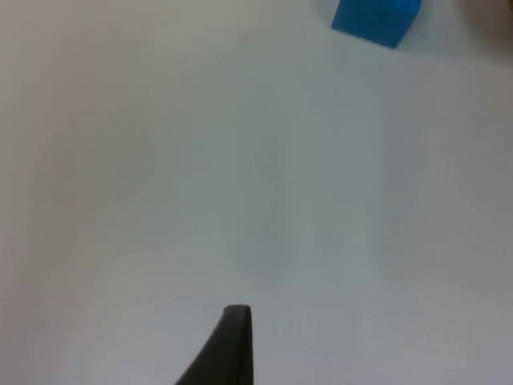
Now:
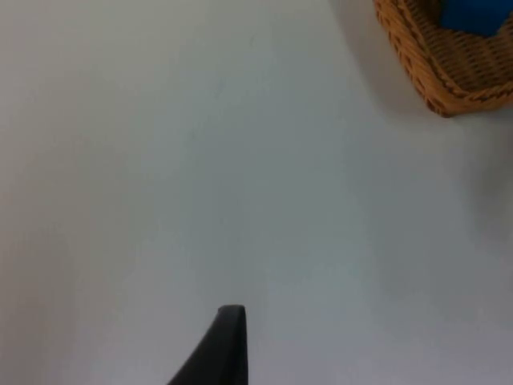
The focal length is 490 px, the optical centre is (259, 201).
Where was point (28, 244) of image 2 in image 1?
[51, 143]
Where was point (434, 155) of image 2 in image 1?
out of view
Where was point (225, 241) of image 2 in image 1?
[271, 166]
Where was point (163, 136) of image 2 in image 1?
[210, 34]
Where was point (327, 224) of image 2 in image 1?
[390, 160]
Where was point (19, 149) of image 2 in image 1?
[45, 31]
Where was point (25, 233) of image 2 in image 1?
[47, 131]
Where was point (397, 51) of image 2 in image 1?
out of view
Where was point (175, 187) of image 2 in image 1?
[220, 97]
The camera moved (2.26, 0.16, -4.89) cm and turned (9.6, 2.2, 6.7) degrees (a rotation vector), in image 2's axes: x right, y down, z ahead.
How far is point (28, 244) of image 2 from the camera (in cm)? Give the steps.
In image 1: (51, 143)
Lens distortion: small
Corrected for the turn = (51, 143) rotated by (-9.6, -2.2, -6.7) degrees = (28, 251)
Disparity in y = 251 - 244 = 7 px, too small to triangulate
Estimated depth ≈ 38.2 cm
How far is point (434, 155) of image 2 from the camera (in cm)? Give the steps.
In image 1: out of view, so can't triangulate
Estimated depth ≈ 41.6 cm
